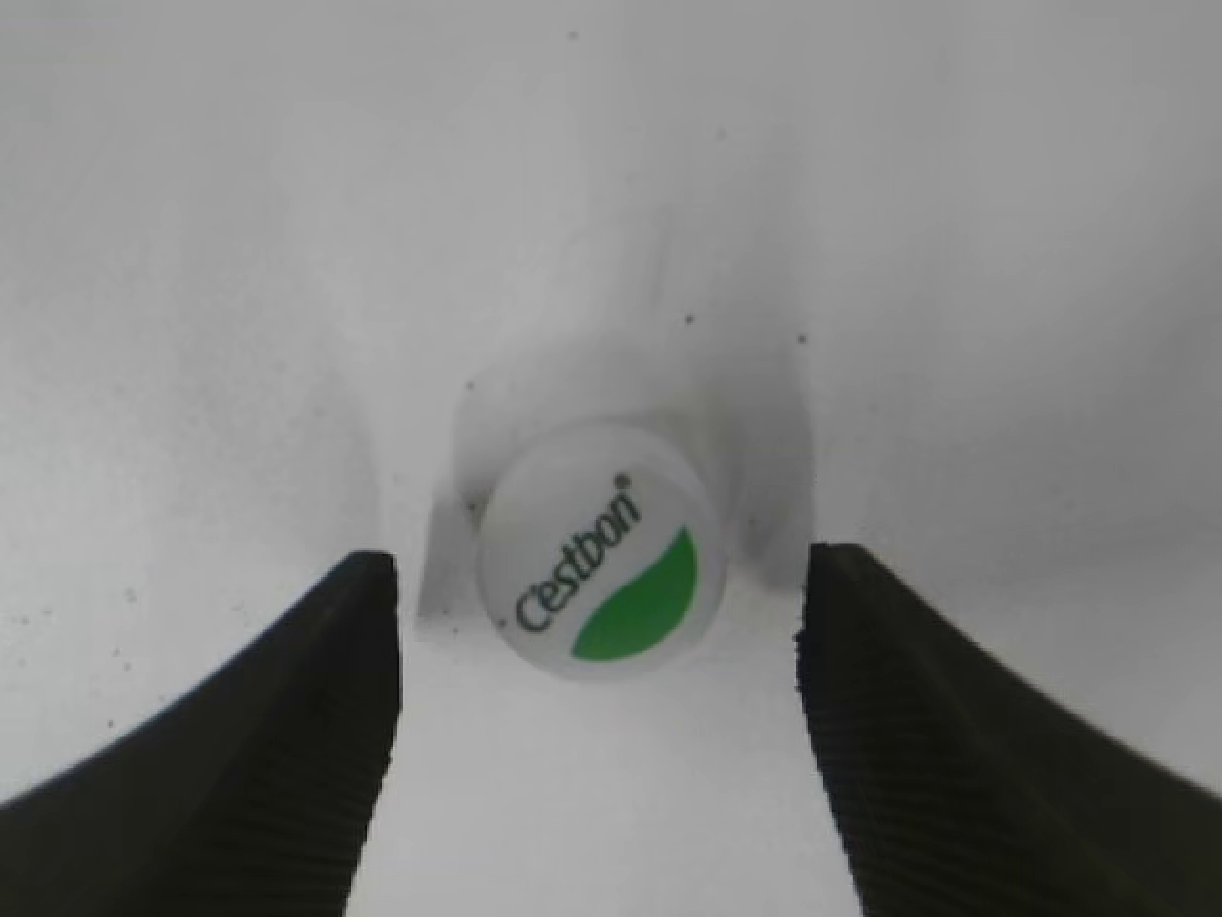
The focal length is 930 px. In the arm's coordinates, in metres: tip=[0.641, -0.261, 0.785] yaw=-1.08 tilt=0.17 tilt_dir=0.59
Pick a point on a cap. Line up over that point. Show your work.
Cap: at (600, 566)
Where the gripper would land: (606, 620)
Error right in the picture ≈ 0.000 m
Error up in the picture ≈ 0.013 m
Picture right, in the arm's axes = (cos(yaw), sin(yaw)) = (cos(-1.08), sin(-1.08)) = (0.471, -0.882)
Picture up, in the arm's axes = (-sin(yaw), cos(yaw)) = (0.882, 0.471)
Move = error right × picture right + error up × picture up = 0.000 × (0.471, -0.882) + 0.013 × (0.882, 0.471) = (0.011, 0.006) m
Goal = tip + move = (0.641, -0.261) + (0.011, 0.006) = (0.652, -0.255) m
Length of the move = √(0.011² + 0.006²) = 0.013 m
Lined up before the move (within 0.02 m)? 0.013 < 0.02, so yes
